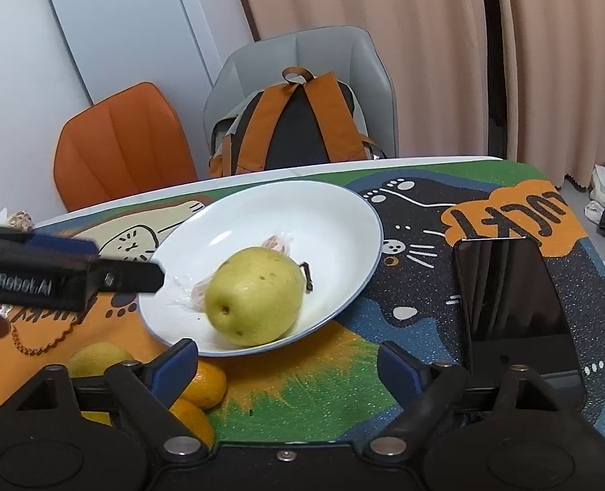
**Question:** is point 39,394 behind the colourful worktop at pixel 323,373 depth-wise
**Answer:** Nope.

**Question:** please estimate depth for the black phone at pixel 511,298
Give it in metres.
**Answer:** 0.21

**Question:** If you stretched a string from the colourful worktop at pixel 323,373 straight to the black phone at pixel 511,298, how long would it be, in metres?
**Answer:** 0.14

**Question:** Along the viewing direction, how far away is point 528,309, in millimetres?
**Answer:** 202

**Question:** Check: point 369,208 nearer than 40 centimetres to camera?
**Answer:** Yep.

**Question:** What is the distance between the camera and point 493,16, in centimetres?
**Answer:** 106

